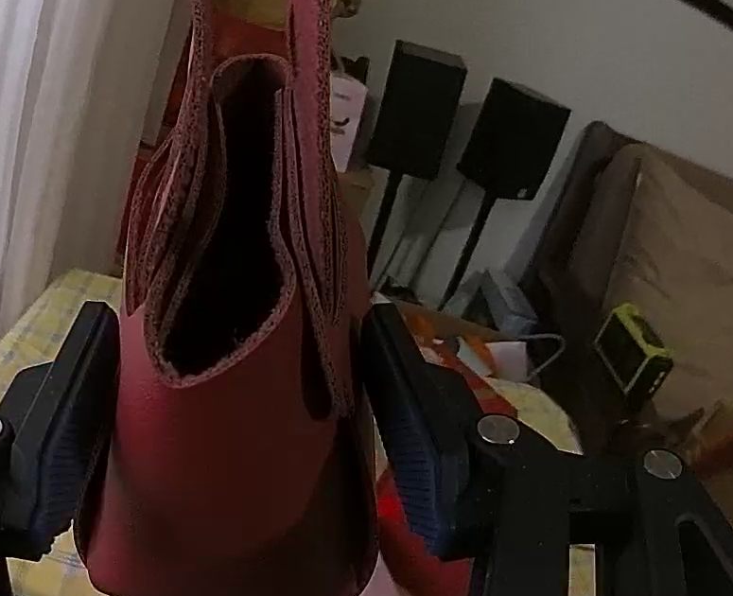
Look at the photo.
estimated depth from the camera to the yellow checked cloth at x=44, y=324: 51.4 cm.
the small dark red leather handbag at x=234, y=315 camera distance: 10.0 cm.
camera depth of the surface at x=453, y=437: 8.6 cm.
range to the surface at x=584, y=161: 133.0 cm.
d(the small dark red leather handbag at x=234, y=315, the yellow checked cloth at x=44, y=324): 50.4 cm.
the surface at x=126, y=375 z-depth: 9.0 cm.
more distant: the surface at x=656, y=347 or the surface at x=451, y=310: The surface at x=451, y=310.
